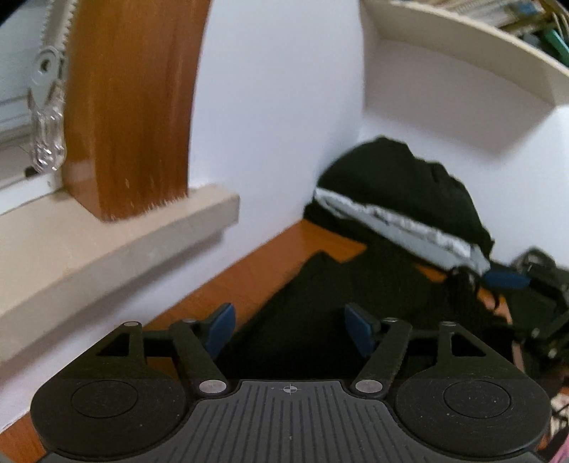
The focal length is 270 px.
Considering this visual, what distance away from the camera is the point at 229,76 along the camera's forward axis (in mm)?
196

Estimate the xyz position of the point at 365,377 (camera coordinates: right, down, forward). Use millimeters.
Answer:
(20, 36, 63)

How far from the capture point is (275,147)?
319 millimetres

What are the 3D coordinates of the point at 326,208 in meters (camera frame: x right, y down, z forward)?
(0.061, -0.061, 0.465)

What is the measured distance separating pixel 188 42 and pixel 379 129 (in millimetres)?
613

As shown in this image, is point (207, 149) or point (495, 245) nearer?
point (207, 149)

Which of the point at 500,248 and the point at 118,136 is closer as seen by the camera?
the point at 118,136

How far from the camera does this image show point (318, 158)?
459mm

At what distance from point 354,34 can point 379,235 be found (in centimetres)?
39.2

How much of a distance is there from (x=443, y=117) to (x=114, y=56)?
0.701 meters

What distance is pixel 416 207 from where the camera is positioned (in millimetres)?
422

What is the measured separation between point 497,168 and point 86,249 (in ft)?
2.637

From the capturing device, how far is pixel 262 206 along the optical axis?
34.4 centimetres

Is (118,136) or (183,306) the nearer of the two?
(118,136)

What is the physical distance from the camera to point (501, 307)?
0.336 meters

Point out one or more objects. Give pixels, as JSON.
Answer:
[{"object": "flat black garment", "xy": [320, 296]}, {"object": "stone window sill", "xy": [106, 242]}, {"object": "shelf", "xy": [467, 44]}]

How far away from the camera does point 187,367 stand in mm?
66

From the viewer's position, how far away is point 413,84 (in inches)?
21.43
